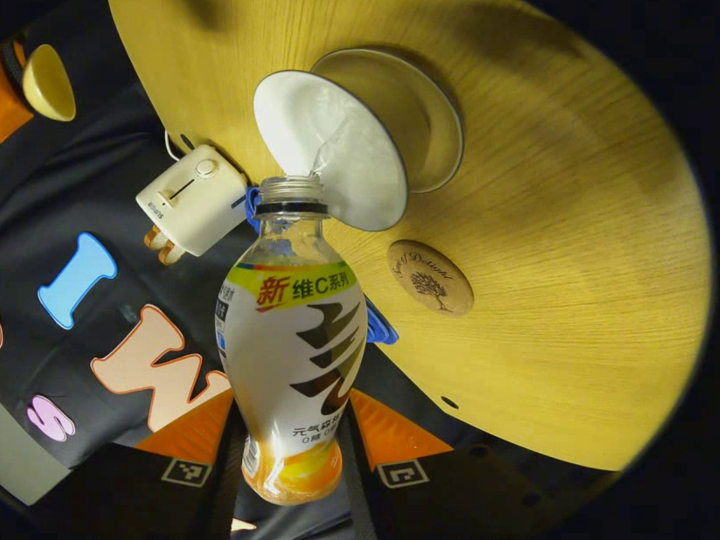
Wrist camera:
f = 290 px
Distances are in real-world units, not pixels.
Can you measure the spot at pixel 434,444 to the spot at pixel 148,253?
704 millimeters
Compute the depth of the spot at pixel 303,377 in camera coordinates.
81 millimeters
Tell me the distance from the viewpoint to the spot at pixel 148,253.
527 millimeters
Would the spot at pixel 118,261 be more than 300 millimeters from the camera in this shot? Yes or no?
yes
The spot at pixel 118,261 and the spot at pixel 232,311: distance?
684 millimeters
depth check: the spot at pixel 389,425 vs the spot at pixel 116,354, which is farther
the spot at pixel 116,354
